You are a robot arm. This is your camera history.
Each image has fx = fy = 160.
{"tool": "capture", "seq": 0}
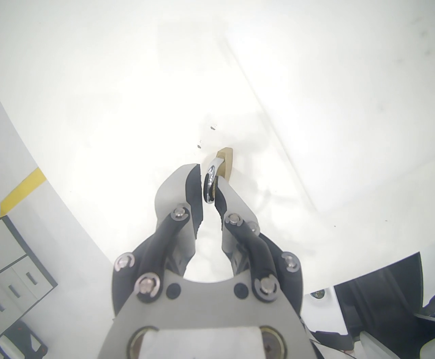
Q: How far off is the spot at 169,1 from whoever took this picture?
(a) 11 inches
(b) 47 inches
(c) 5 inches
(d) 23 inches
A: c
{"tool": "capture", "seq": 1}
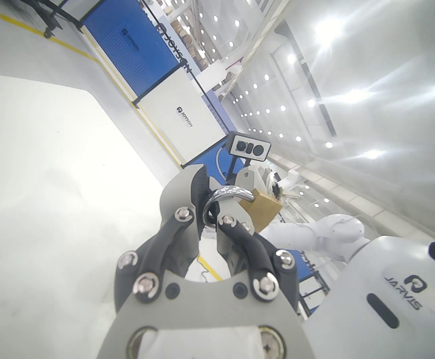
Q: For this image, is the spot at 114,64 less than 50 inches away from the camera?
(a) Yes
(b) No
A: b
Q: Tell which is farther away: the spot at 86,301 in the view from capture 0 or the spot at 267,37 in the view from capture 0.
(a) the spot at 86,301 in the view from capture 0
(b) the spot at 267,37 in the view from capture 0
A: a
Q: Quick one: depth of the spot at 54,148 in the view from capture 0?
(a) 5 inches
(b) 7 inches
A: b
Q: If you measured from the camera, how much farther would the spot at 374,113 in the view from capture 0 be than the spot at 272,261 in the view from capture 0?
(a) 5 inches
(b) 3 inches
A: b
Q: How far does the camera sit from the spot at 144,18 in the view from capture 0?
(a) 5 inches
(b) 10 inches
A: a
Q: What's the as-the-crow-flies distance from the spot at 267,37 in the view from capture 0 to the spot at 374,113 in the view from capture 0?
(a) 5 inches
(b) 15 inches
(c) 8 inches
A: a
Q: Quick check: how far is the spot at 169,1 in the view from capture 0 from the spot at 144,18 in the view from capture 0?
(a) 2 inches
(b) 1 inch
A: b
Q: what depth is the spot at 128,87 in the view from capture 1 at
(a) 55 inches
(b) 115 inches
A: b
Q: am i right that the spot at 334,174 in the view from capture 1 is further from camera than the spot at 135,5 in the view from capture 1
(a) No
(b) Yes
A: b
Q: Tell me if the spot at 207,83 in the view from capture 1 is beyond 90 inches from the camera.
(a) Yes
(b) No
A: a
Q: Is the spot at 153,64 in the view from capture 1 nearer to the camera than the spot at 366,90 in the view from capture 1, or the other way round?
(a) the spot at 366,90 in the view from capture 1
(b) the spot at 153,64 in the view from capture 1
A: b
